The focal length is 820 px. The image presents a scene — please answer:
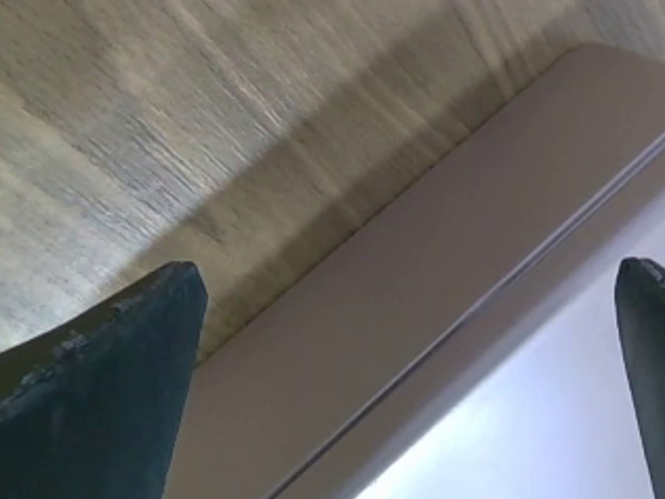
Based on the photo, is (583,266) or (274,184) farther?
(274,184)

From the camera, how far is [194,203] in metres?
0.20

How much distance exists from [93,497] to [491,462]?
9.5 centimetres

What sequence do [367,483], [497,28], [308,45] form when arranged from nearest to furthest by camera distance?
[367,483]
[308,45]
[497,28]

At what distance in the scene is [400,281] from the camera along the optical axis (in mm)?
197

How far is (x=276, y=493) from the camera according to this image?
0.17m

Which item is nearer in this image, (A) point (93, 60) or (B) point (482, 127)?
(A) point (93, 60)

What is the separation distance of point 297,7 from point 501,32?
60mm

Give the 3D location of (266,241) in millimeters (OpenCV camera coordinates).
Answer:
(-16, -2, 211)

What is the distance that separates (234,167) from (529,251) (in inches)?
2.85

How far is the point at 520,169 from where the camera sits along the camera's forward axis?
0.20 m

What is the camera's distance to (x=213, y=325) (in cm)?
21.5

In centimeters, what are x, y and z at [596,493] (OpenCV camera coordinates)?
(6.3, 5.8, 19.6)

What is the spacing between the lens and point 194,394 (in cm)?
21.1

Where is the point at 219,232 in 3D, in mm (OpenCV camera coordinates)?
(-27, -4, 205)

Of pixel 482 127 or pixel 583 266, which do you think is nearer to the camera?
pixel 583 266

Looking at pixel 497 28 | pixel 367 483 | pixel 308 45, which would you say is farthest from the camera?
pixel 497 28

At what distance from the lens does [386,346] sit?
7.26 inches

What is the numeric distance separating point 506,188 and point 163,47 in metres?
0.09

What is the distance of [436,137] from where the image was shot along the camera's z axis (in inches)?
8.66

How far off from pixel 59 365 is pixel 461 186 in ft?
0.42

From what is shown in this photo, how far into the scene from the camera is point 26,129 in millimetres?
177

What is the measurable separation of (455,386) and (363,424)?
0.02 m
